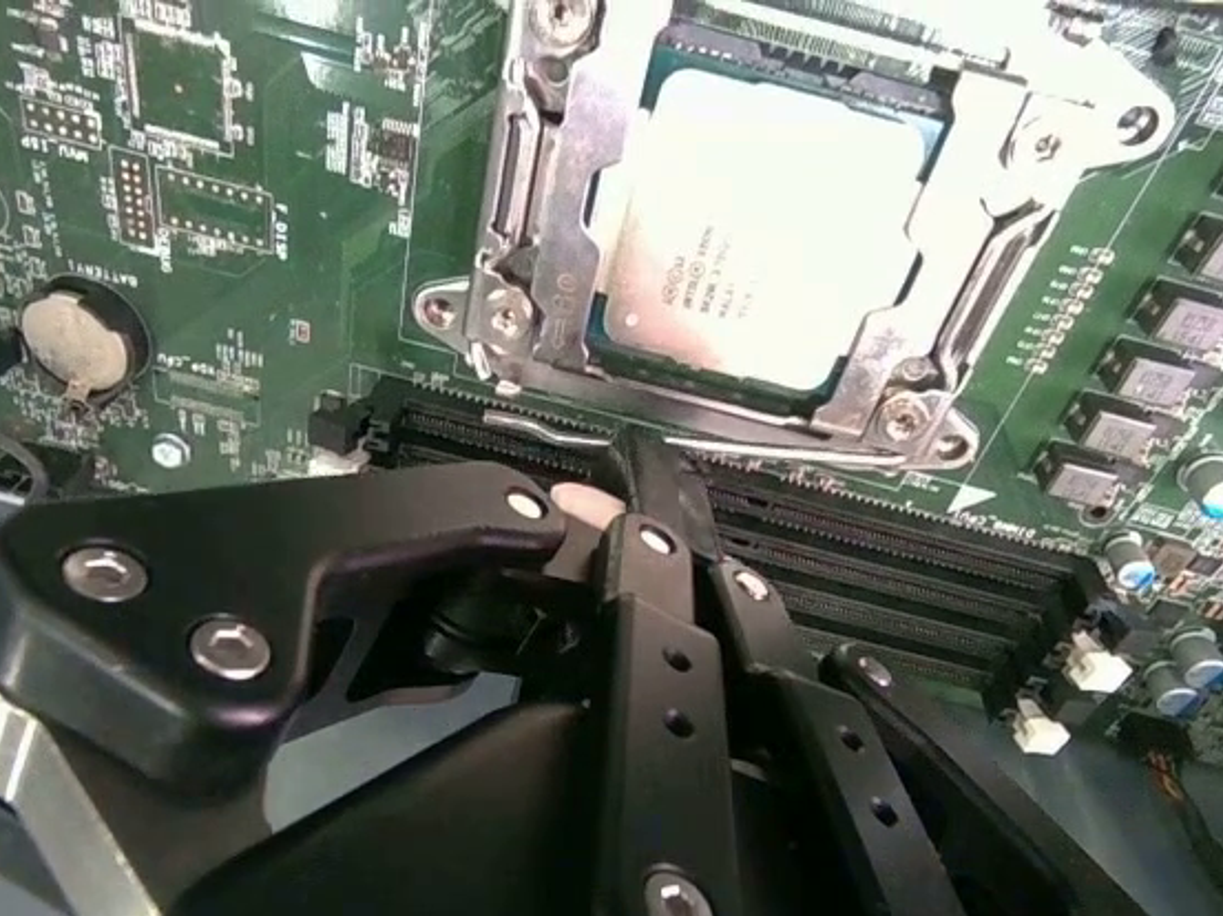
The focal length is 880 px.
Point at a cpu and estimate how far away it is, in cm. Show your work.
Pixel: (768, 222)
Endpoints: (726, 375), (806, 97)
Size in the image = √((806 - 726)² + (375 - 97)²) = 289 px
Actual size ≈ 4.4 cm
Distance = focal length × actual size / size in the image = 880 × 4.4 / 289 = 13.4 cm
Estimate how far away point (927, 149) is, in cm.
12.3
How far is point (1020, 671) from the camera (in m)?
0.177
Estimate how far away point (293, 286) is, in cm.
15.7
